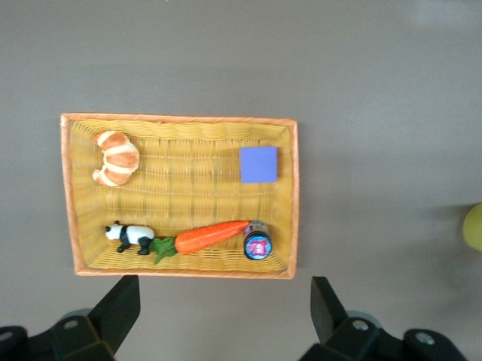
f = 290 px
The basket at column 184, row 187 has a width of 27.8 cm.
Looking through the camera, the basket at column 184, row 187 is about 55.8 cm away.
